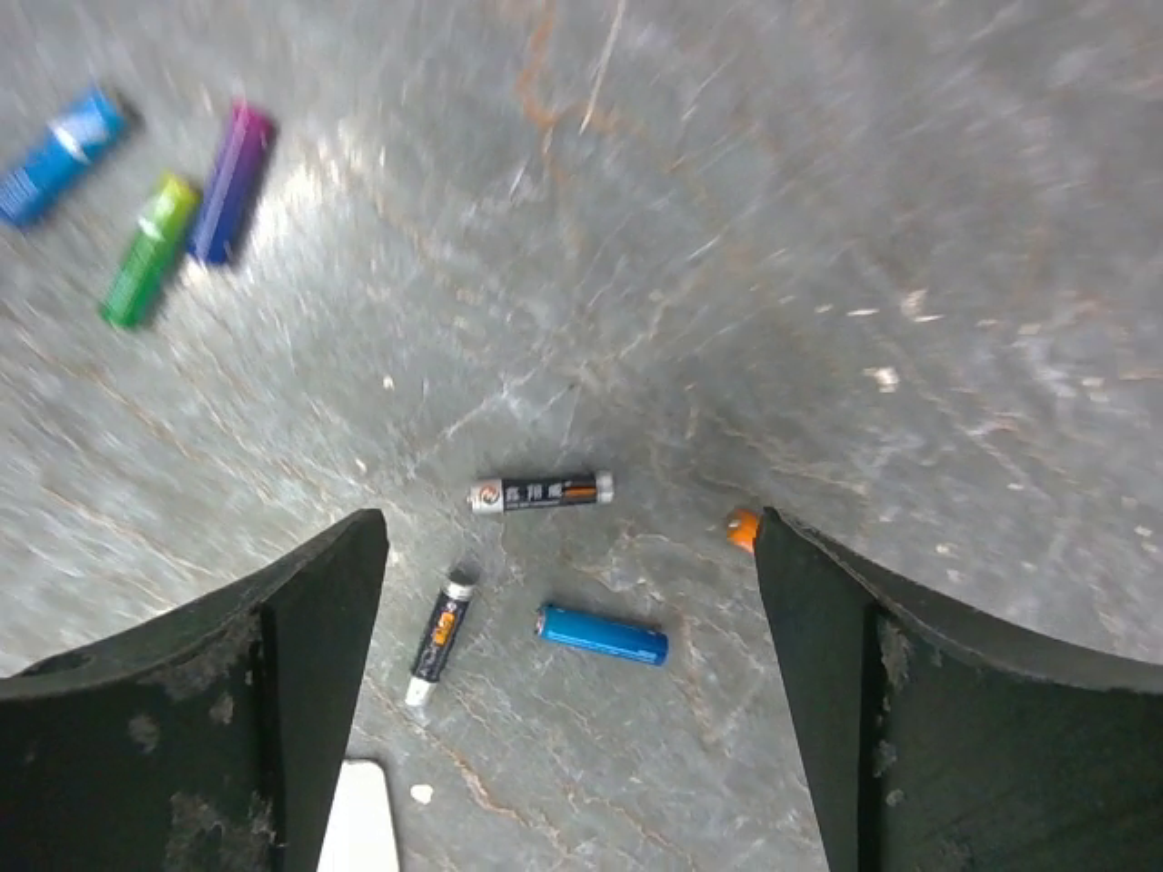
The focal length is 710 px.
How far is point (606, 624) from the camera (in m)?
0.22
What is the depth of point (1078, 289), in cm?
23.0
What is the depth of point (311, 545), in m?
0.12
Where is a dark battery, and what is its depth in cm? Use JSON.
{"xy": [495, 495], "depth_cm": 21.6}
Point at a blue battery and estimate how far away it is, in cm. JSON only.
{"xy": [558, 625], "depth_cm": 21.9}
